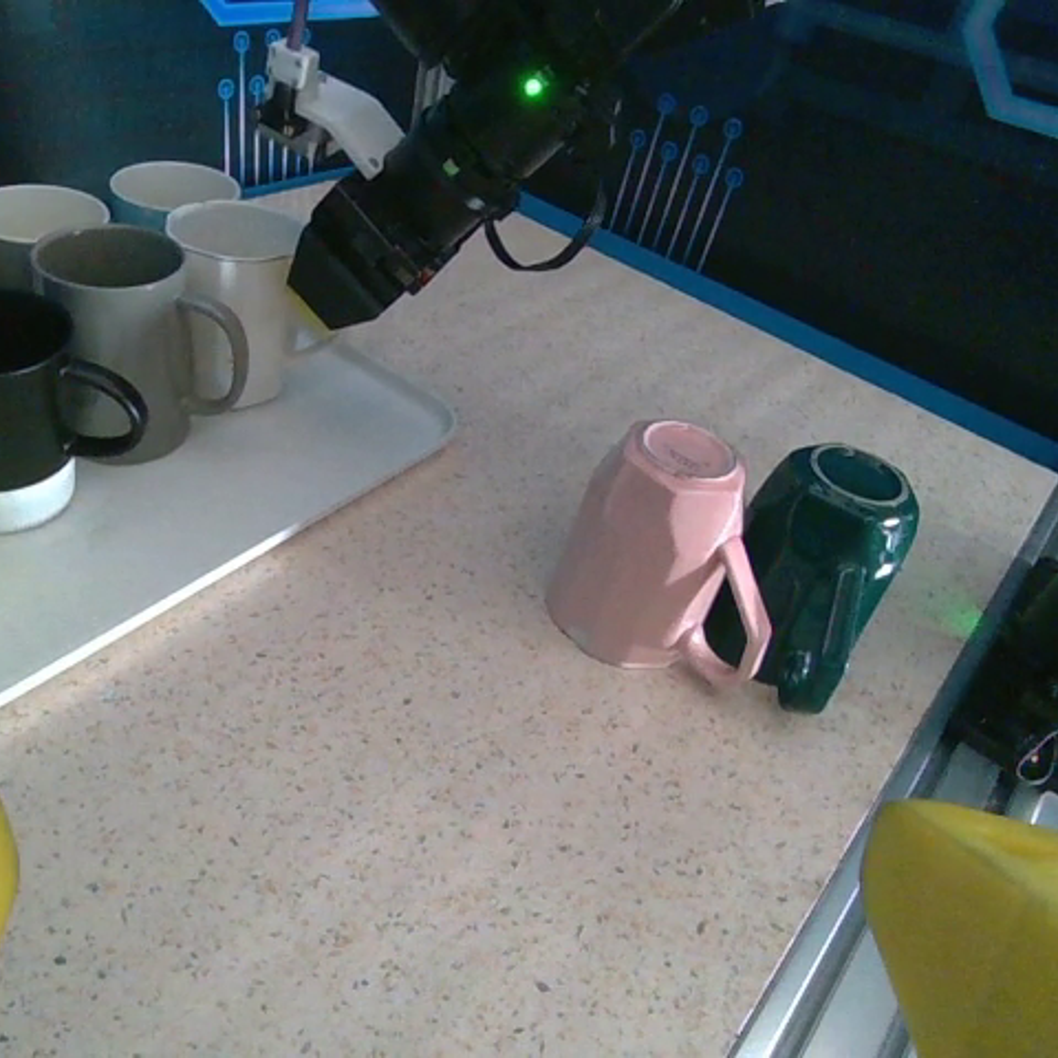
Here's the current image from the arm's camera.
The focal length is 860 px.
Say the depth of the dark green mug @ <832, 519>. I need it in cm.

Its depth is about 39.5 cm.

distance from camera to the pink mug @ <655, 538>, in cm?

39.6 cm.

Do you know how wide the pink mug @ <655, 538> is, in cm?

It measures about 8.9 cm.

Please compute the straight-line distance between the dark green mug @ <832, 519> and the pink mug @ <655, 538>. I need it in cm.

Roughly 8.2 cm in a straight line.

